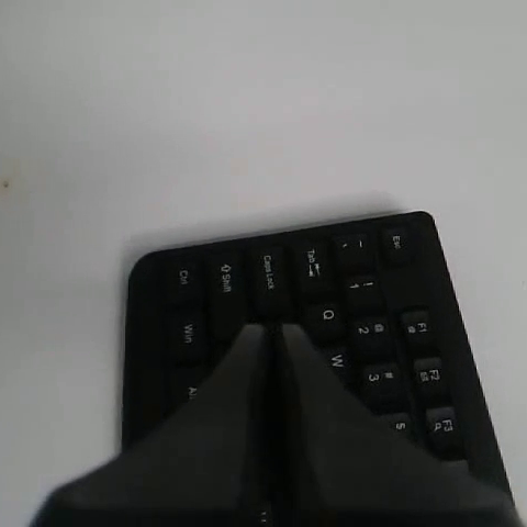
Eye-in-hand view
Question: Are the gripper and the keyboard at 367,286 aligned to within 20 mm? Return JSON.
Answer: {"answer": false}

